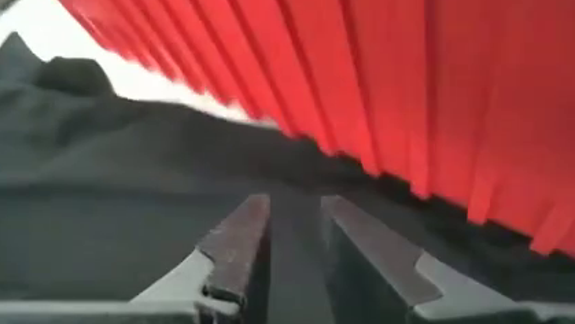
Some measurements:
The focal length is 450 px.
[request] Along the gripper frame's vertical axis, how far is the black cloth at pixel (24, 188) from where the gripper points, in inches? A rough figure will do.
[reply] Down 5 in
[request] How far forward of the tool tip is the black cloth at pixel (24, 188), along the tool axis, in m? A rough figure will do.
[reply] 0.24 m
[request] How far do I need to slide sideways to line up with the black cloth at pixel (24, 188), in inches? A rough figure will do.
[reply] Left 8 in
